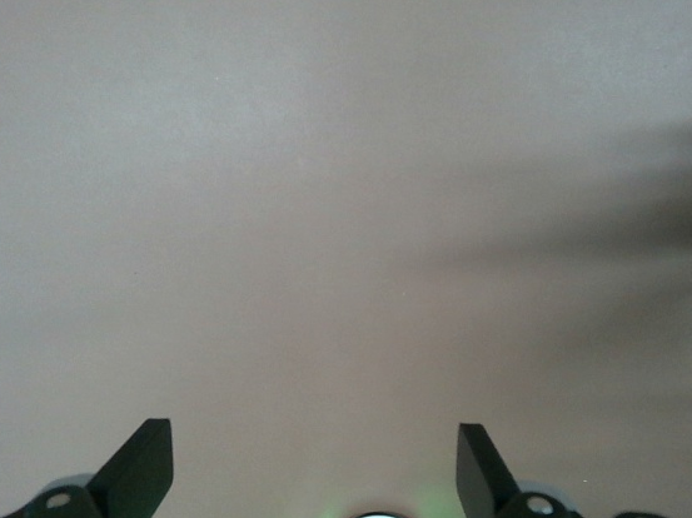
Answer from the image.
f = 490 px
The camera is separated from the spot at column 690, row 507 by 0.68 metres.
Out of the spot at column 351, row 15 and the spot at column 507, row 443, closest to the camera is the spot at column 351, row 15.
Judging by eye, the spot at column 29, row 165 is 0.60 metres from the camera.
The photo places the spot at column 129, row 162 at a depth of 0.59 metres.
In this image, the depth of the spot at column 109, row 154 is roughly 0.59 metres.
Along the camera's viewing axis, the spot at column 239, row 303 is 0.63 metres out.
